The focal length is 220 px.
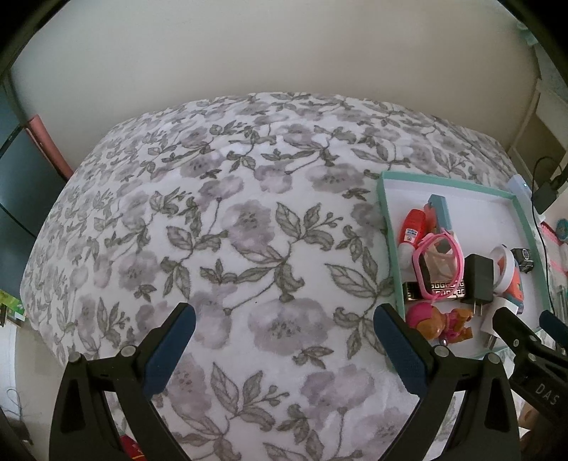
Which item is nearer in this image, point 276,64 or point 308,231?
point 308,231

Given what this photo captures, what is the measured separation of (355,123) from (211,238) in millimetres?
320

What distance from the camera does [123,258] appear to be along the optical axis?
252mm

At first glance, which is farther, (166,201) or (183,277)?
(166,201)

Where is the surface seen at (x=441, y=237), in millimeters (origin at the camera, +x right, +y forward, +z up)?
(140, 156, 6)

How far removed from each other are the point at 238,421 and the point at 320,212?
24.5cm

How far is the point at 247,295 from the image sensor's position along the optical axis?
0.22 meters

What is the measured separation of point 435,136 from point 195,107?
566 mm

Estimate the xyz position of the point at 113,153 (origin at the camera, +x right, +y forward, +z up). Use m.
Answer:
(-0.459, 0.420, 0.247)

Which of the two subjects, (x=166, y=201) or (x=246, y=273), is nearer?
(x=246, y=273)

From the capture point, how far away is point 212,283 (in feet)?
0.74

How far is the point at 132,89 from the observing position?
0.46 metres

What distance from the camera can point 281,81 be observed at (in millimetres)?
432

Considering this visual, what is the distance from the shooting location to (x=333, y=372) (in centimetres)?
17.2

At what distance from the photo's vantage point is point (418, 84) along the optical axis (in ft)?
1.13

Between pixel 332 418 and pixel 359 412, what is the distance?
2.6 cm

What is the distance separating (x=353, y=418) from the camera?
146mm

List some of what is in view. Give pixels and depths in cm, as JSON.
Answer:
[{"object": "flowered bed", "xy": [227, 248], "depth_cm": 24.4}]
